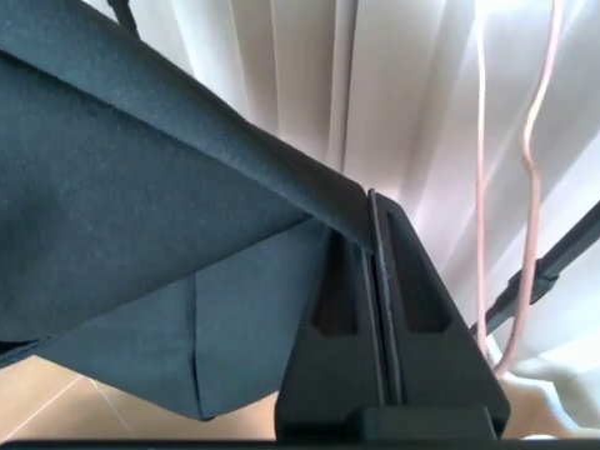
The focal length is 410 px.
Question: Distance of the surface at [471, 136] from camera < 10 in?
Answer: no

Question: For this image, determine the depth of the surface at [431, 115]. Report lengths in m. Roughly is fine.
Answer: 0.75 m

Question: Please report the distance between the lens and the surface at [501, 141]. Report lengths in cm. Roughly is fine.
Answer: 67 cm

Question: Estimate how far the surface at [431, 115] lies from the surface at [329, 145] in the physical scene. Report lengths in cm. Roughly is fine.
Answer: 32 cm

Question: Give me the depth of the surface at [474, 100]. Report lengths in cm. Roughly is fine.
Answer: 66 cm

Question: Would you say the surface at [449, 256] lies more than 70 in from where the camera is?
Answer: no

